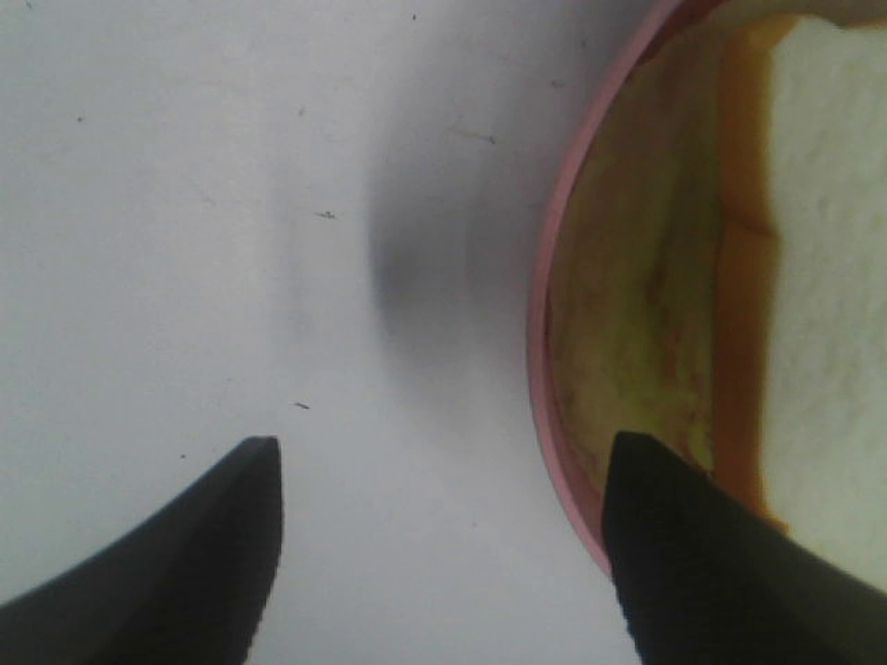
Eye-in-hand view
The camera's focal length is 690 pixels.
[request] Give me the in-plane correction for aiming the gripper at the sandwich near <833, 250>. Answer in a sentence.
[reply] To face the sandwich near <833, 250> head-on, the hand should translate 0.071 m to the right and 0.037 m up.
[request] Give me the in-plane correction for aiming the gripper at the pink plate near <552, 279>. Answer in a sentence.
[reply] To face the pink plate near <552, 279> head-on, the hand should translate 0.027 m to the right and 0.019 m up.
[request] Question for the scene: gripper goes 0.039 m ahead in its facing direction — is the pink plate near <552, 279> still beyond it? Reply YES or NO.
[reply] YES
